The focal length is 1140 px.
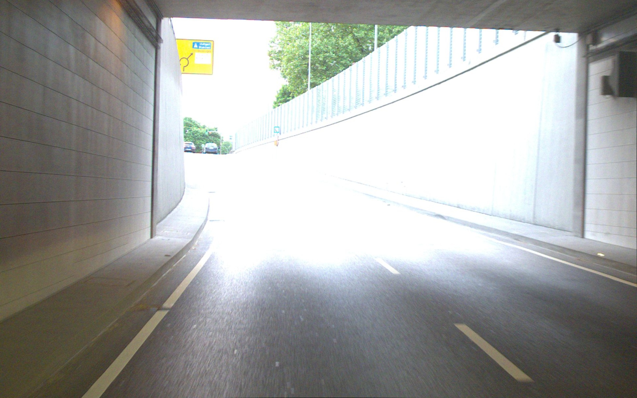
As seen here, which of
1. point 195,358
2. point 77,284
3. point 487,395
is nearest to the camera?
point 487,395

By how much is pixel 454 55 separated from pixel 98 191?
3000cm

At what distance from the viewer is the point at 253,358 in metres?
9.60

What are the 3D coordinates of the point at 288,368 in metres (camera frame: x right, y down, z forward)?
(-0.22, 1.37, 9.04)

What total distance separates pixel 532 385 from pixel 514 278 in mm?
8628

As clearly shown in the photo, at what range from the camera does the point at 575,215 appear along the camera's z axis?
2473cm

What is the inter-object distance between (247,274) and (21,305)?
6955mm

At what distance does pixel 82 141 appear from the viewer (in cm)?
1351

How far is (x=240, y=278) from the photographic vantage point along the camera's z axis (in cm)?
1676

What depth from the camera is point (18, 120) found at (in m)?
10.3

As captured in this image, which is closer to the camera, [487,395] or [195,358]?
[487,395]

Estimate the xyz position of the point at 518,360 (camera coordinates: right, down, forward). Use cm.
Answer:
(169, 138, 953)

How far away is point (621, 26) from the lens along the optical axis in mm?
21930

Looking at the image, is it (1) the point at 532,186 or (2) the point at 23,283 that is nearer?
(2) the point at 23,283

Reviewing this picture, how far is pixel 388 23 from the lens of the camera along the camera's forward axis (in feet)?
77.1

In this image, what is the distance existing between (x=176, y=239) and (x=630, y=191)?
29.4 feet

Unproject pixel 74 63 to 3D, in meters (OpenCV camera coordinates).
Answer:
(-2.75, -1.48, 12.89)

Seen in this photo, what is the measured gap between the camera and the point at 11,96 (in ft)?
33.0

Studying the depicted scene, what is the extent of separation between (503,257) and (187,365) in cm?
1234

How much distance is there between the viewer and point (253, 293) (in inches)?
584

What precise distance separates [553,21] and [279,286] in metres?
9.91

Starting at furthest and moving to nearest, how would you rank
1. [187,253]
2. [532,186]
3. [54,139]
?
[532,186], [187,253], [54,139]

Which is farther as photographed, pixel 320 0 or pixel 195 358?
pixel 320 0
